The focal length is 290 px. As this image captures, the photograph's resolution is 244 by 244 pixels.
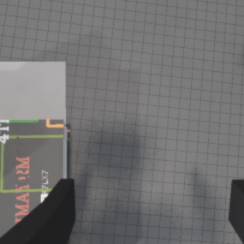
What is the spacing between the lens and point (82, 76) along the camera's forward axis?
0.728 feet

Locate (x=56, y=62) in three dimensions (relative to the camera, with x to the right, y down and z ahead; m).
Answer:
(-0.048, -0.044, 0.221)

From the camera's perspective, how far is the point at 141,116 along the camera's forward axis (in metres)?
0.220

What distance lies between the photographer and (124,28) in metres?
0.228

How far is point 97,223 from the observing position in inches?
8.24

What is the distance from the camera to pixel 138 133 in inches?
8.61

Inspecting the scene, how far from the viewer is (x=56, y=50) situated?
224mm

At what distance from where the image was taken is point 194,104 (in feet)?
0.734

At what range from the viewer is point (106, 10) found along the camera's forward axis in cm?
22.9

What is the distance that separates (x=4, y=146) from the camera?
180mm
